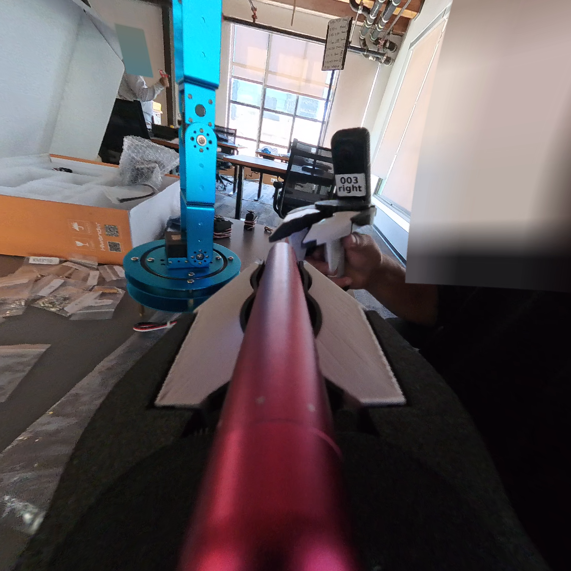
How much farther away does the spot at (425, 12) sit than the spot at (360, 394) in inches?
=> by 142.2 inches
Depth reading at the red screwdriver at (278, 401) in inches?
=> About 2.0 inches from the camera.
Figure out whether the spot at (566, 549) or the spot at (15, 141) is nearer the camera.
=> The nearer one is the spot at (566, 549).
